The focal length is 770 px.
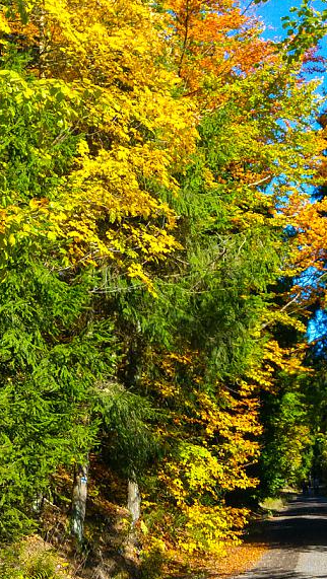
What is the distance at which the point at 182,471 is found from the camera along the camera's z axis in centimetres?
1565

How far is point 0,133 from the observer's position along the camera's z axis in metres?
7.75

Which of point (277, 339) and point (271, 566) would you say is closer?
point (271, 566)

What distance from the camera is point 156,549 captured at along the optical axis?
1719 centimetres

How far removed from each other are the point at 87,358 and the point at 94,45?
4164 mm

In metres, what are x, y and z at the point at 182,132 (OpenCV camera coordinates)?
(0.29, -2.49, 12.00)

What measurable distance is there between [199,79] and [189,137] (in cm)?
354

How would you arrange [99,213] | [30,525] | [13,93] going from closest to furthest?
[13,93]
[30,525]
[99,213]

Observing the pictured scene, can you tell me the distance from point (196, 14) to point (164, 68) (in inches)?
148

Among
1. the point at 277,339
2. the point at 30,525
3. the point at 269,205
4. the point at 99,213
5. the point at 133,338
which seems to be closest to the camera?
the point at 30,525

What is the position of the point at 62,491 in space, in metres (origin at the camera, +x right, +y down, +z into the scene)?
(-1.75, 3.50, 14.74)

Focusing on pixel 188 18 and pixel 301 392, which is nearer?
pixel 188 18

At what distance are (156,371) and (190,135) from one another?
529 centimetres

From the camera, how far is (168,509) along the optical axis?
18344mm

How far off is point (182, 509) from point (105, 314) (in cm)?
598

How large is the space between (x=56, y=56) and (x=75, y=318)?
13.1 ft

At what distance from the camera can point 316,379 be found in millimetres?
29803

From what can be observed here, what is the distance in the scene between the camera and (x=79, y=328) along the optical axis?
12.4 metres

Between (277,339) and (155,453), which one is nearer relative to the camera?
(155,453)

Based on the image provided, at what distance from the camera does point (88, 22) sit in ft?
34.7

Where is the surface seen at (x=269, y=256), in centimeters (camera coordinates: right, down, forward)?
(202, -65, 1462)

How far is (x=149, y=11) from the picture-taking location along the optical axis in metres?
11.3

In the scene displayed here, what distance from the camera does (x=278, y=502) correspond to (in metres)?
48.9
